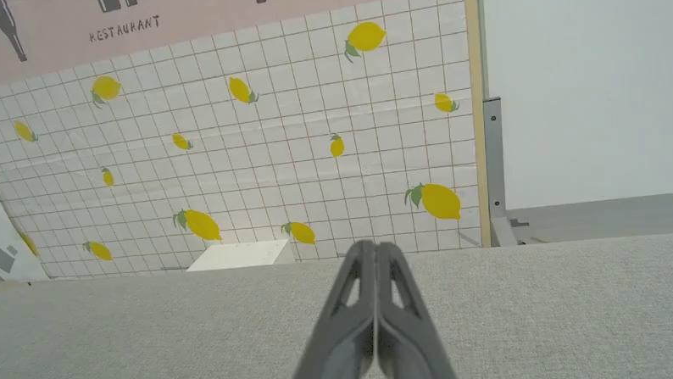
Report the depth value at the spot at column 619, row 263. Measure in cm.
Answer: Approximately 33.5 cm.
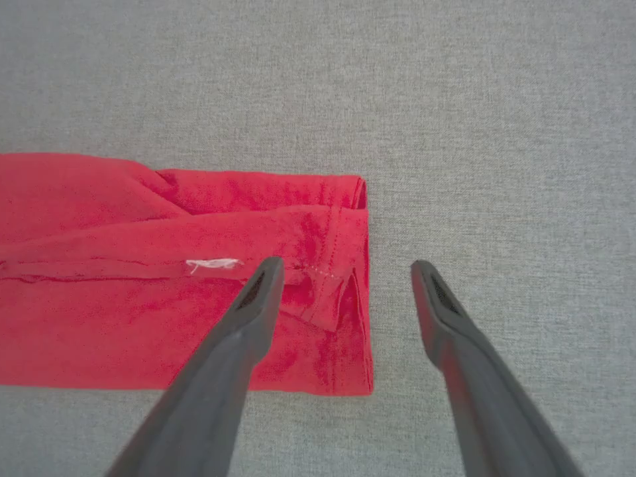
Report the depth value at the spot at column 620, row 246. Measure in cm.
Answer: Approximately 14.8 cm.
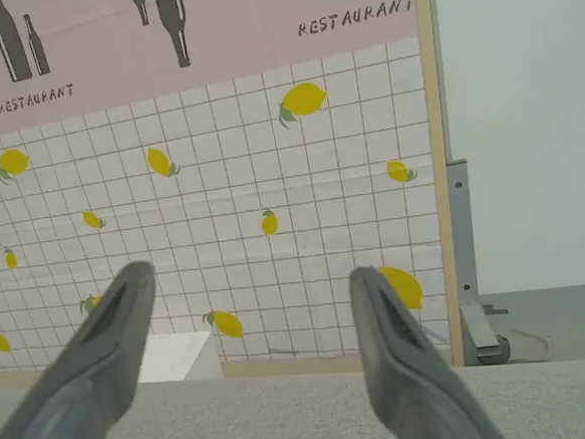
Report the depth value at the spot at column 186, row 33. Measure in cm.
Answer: Approximately 82.6 cm.
